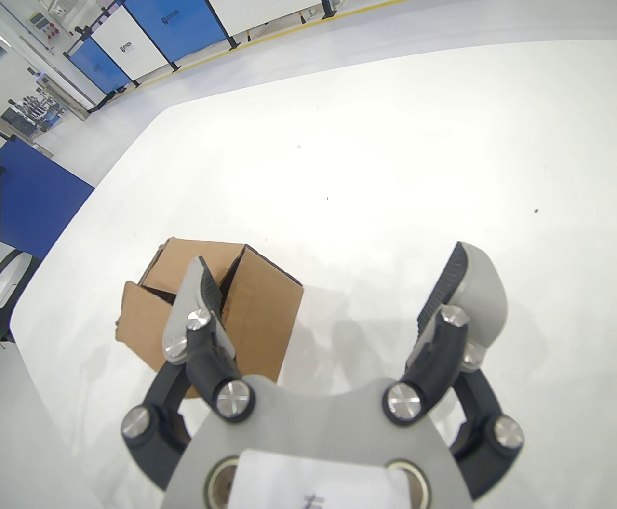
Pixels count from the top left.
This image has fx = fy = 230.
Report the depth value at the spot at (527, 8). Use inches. 55.8 in from the camera.
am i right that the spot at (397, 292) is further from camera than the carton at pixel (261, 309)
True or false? True
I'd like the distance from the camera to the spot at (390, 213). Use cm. That's 20.9 cm.
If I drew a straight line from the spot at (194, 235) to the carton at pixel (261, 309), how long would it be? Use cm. About 19.0 cm, straight-line.
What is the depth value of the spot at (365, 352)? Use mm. 162 mm.
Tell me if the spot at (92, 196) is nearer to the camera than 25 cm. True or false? False
